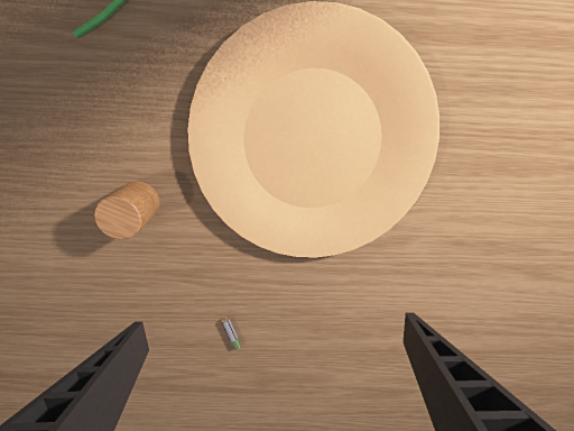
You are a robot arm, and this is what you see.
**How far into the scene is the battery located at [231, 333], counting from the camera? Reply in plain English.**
About 0.427 m.

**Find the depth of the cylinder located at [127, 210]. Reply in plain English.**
I'd estimate 0.322 m.

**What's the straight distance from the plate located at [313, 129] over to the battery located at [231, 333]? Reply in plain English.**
Around 0.261 m, point to point.

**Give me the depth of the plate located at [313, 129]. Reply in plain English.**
Roughly 0.350 m from the viewpoint.

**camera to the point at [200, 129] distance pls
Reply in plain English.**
It's about 0.335 m away.

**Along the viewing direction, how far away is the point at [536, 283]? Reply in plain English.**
Depth: 0.424 m.

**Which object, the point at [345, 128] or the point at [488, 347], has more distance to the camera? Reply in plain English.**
The point at [488, 347] is the farther one.

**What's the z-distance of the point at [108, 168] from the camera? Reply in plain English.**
Approximately 0.364 m.

